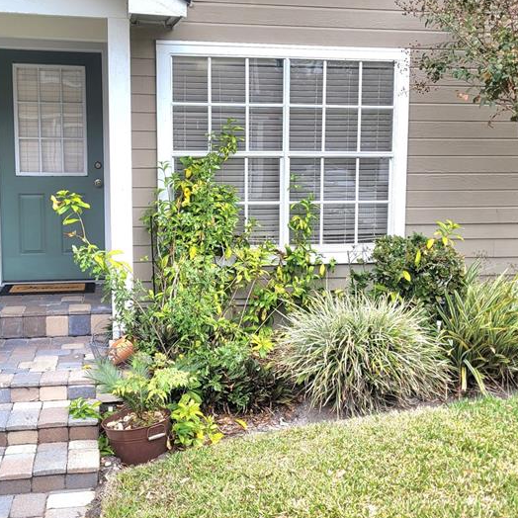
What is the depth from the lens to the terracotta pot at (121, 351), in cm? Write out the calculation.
Edge pixels: (109, 358), (132, 342)
Real span across the line of sight ≈ 19.9 cm
Span in pixels = √((132 - 109)² + (358 - 342)²) = 28 px
Focal length ≈ 590 px
Depth = focal length × real span / span in pixels = 590 × 19.9 / 28 = 419.3 cm
